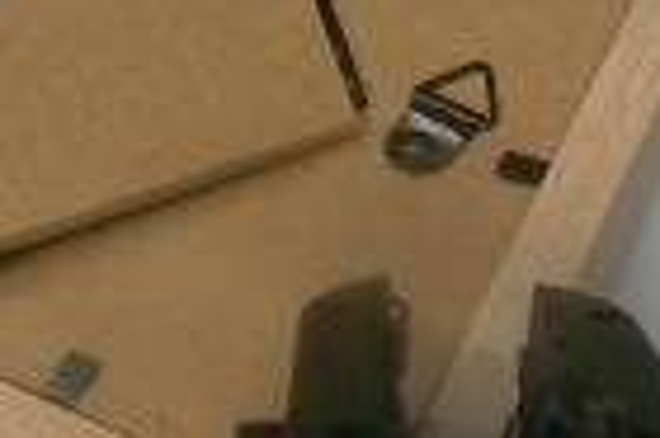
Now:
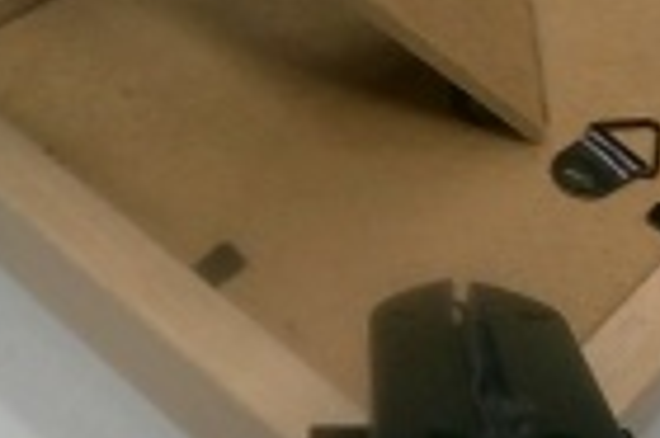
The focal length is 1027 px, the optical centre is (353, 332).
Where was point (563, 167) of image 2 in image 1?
moved
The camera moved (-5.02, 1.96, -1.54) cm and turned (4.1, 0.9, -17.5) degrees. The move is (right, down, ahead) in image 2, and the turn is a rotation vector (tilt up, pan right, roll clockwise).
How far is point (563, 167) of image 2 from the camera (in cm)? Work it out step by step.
Same point in image 1: it moved, so can't triangulate
Depth ≈ 14.1 cm
